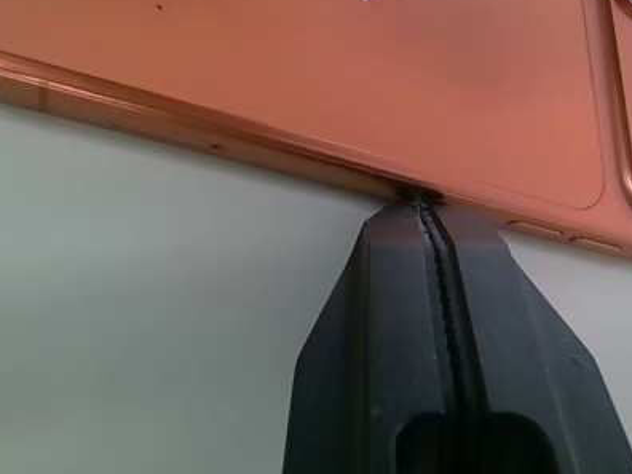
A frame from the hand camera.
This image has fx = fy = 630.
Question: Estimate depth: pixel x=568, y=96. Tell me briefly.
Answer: Somewhere near 114 millimetres.

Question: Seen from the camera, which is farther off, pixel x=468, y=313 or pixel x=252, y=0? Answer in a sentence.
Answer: Pixel x=252, y=0 is deeper.

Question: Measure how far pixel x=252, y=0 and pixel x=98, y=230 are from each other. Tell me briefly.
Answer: About 40 millimetres.

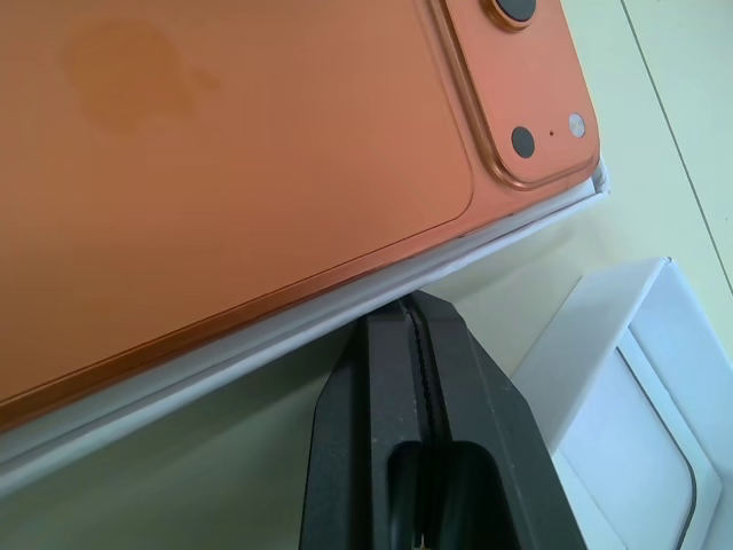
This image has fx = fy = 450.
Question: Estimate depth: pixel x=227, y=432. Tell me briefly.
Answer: Somewhere near 84 millimetres.

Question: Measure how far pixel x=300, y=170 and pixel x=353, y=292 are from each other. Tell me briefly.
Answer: About 22 millimetres.

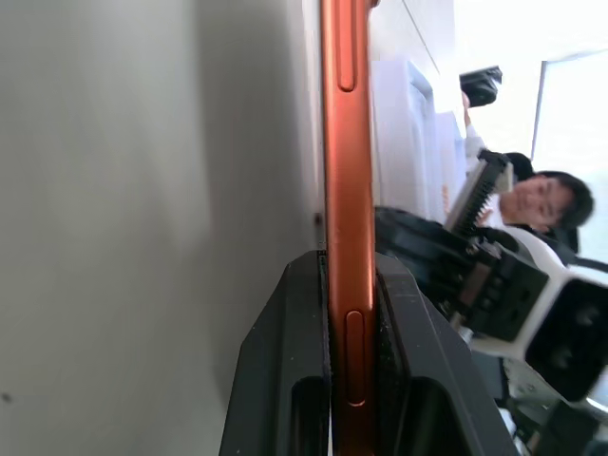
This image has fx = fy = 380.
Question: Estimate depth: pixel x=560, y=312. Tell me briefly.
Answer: Somewhere near 143 millimetres.

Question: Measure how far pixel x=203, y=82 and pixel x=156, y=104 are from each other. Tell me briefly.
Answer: About 19 millimetres.

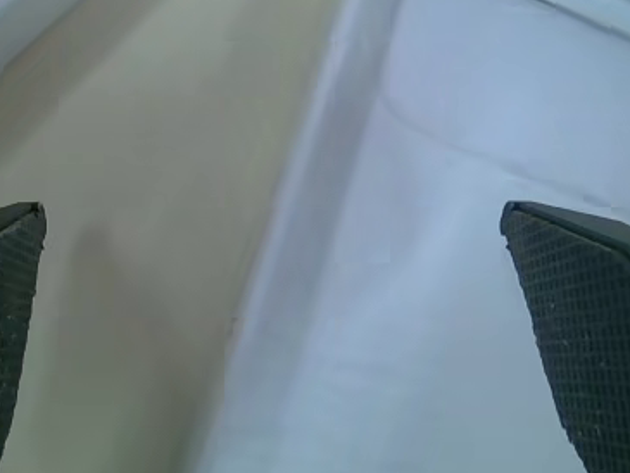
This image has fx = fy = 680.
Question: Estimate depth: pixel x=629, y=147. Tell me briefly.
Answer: Somewhere near 160 millimetres.

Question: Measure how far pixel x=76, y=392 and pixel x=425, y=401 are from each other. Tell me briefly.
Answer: About 60 millimetres.

